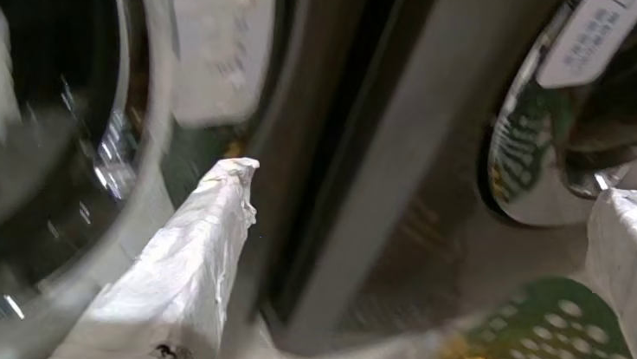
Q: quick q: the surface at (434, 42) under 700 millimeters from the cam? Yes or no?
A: yes
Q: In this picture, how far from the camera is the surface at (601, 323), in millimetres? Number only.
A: 555
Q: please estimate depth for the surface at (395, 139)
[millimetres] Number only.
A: 423
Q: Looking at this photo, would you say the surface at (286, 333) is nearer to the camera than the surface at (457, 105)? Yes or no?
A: no
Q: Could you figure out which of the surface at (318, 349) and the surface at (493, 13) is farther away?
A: surface at (318, 349)
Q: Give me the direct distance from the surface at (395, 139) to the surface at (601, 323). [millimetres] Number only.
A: 325
